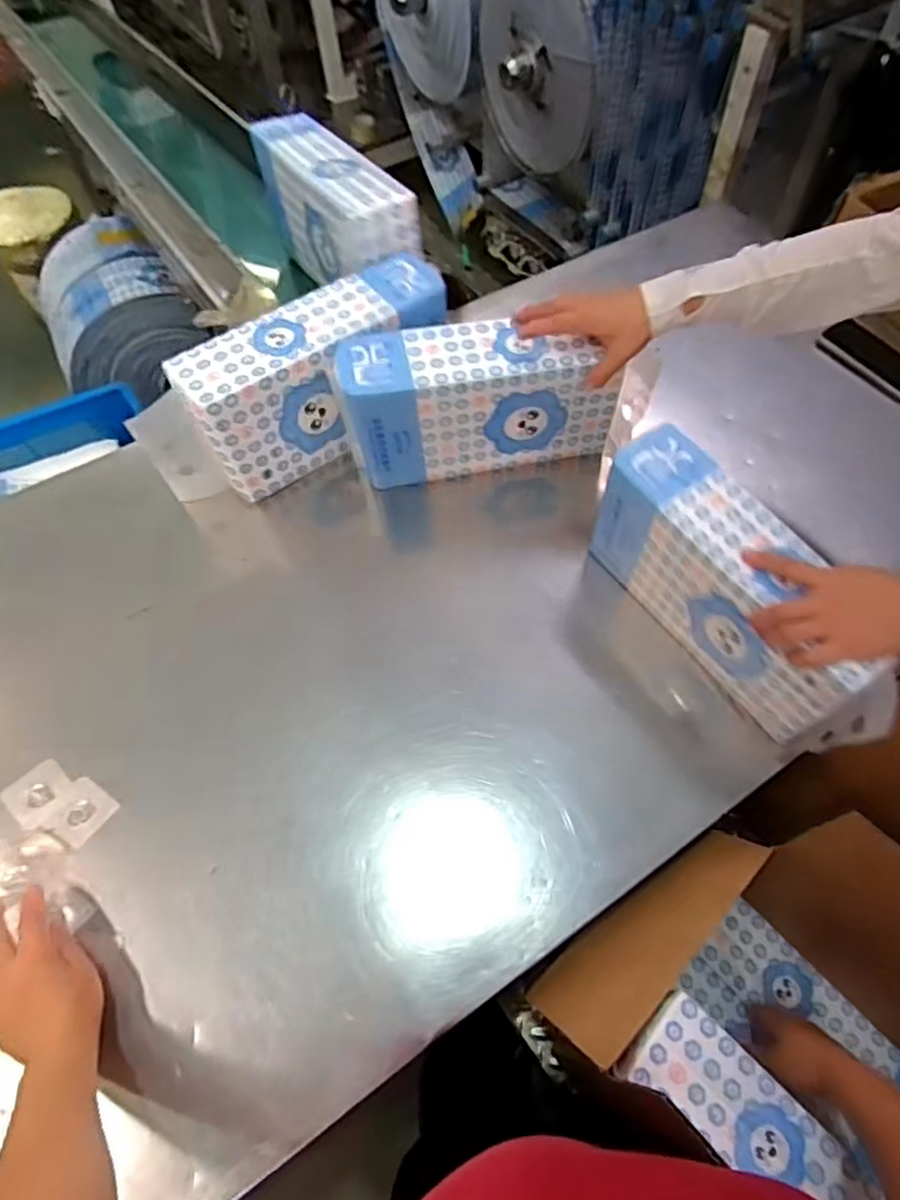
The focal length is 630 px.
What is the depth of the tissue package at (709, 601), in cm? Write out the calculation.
Edge pixels: (613, 457), (884, 737)
Actual size ≈ 41.1 cm
Size in the image = √((884 - 613)² + (737 - 457)²) = 390 px
Depth = focal length · actual size / size in the image = 630 · 41.1 / 390 = 66.4 cm
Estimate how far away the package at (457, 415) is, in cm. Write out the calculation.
Edge pixels: (346, 435), (615, 390)
Actual size ≈ 33.4 cm
Size in the image = √((615 - 346)² + (435 - 390)²) = 273 px
Depth = focal length · actual size / size in the image = 630 · 33.4 / 273 = 77.1 cm
